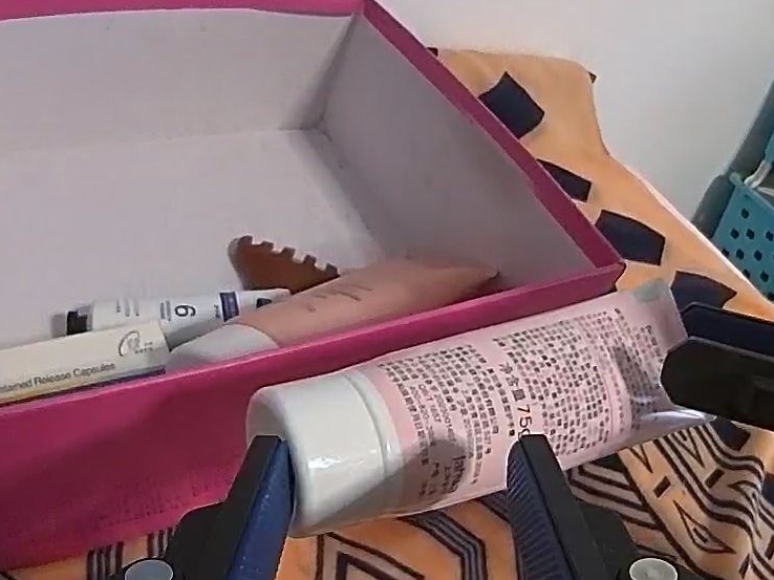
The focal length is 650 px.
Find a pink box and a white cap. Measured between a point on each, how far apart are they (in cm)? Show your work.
Pink box: pixel (24, 157), depth ≈ 32.0 cm
White cap: pixel (339, 446), depth ≈ 12.0 cm
Difference in the image plane ≈ 23.0 cm
Depth difference = 32.0 − 12.0 = 20.0 cm
Total distance = √(difference in the image plane² + depth difference²) = √(23.0² + 20.0²) = 30.5 cm
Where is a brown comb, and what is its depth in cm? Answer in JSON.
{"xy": [263, 265], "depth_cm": 32.3}
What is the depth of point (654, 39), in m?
0.61
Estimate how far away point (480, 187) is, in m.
0.32
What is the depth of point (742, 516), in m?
0.29
